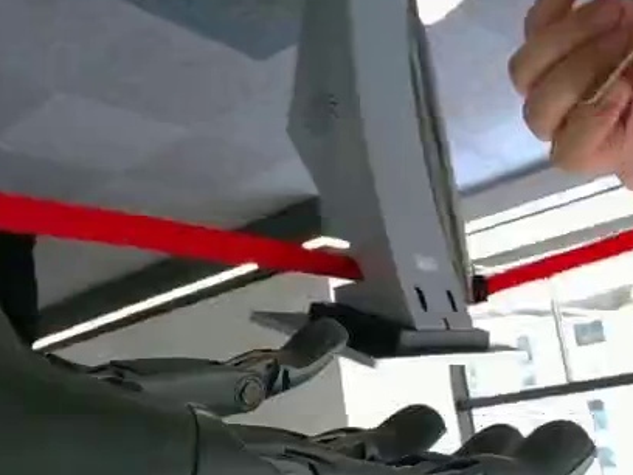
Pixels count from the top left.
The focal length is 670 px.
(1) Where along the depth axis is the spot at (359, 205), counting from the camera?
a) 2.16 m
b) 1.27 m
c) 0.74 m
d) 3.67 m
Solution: b
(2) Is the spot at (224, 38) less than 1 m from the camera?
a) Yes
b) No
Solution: b
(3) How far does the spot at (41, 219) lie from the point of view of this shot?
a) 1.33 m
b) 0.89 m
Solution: b
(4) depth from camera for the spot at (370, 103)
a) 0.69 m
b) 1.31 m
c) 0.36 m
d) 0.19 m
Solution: b
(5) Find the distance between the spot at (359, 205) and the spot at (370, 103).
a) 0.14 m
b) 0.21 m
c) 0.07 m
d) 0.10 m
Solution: b
